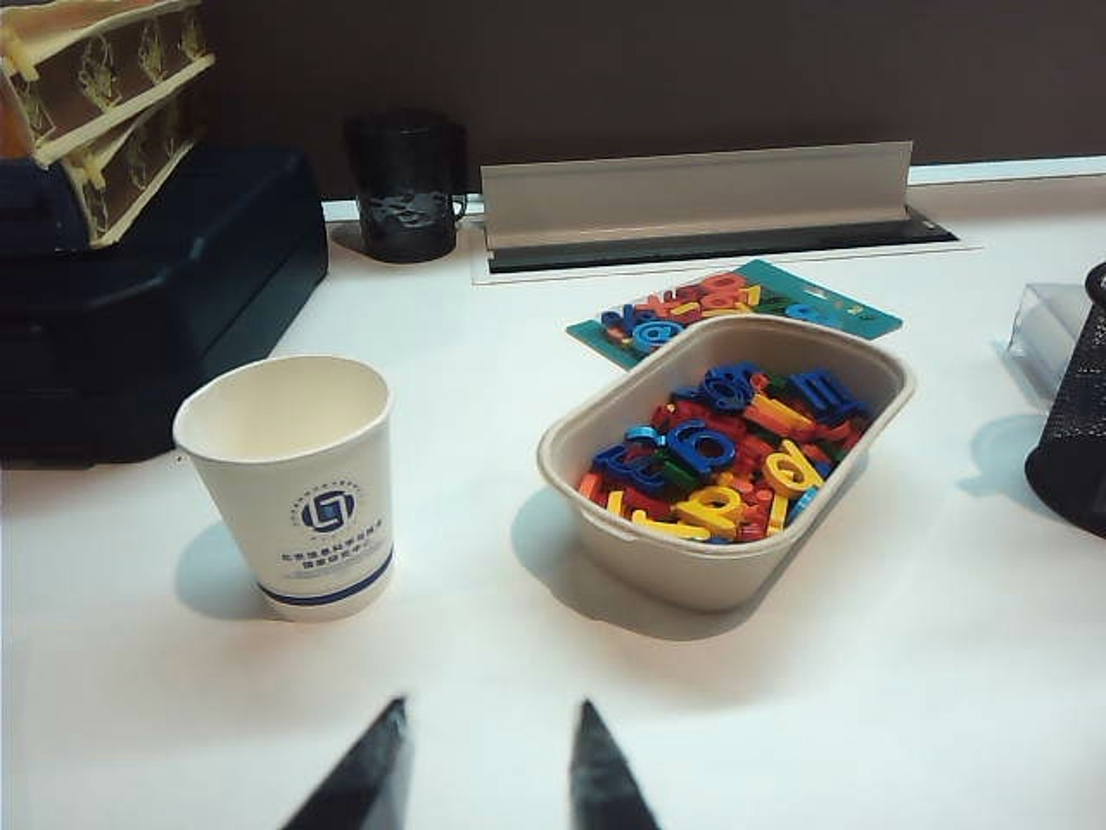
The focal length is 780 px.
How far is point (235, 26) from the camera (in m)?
0.58
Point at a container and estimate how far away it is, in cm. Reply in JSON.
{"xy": [693, 574], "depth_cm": 28.4}
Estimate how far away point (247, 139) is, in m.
0.63
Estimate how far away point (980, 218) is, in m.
0.67
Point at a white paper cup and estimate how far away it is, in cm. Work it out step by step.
Location: (282, 436)
Opposite edges: (280, 358), (284, 616)
Apparent size = √((284 - 280)² + (616 - 358)²) = 258 px
Real size ≈ 10.1 cm
Distance = focal length × real size / apparent size = 780 × 10.1 / 258 = 30.5 cm
